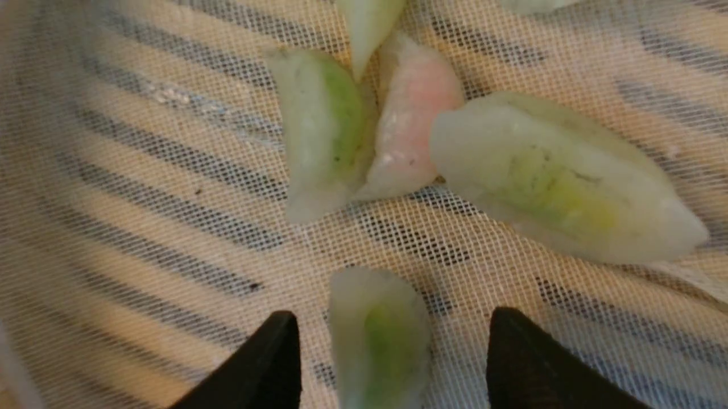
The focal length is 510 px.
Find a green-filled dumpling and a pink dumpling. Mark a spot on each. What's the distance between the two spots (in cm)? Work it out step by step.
Green-filled dumpling: at (377, 335), depth ≈ 12.7 cm
Pink dumpling: at (415, 125), depth ≈ 12.0 cm
Offset in the image plane ≈ 5.1 cm
Depth offset = 12.7 - 12.0 = 0.7 cm
Distance = √(offset in the image plane² + depth offset²) = √(5.1² + 0.7²) = 5.1 cm
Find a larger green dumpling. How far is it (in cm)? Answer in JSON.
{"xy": [558, 187], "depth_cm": 11.8}
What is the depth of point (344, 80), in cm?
12.6
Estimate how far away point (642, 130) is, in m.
0.124
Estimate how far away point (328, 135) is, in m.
0.124
